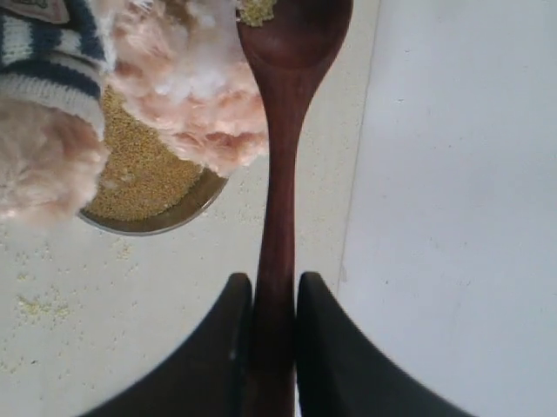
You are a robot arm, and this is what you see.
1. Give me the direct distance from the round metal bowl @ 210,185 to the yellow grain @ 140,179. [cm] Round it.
5
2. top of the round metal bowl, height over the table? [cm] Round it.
6
